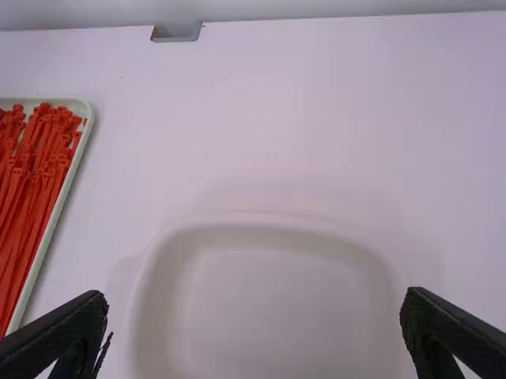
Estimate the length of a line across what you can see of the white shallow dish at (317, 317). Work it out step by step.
Real size ≈ 18.4 cm
Edge pixels: (133, 296), (392, 296)
Apparent size = 392 − 133 = 259 px
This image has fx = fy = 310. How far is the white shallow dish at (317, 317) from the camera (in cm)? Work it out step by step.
Depth = focal length × real size ÷ apparent size = 310 × 18.4 ÷ 259 = 22.0 cm
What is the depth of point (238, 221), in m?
0.237
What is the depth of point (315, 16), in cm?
37.2
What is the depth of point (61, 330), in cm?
7.4
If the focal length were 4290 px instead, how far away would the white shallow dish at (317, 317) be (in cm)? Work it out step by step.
Depth = focal length × real size ÷ apparent size = 4290 × 18.4 ÷ 259 = 304.8 cm
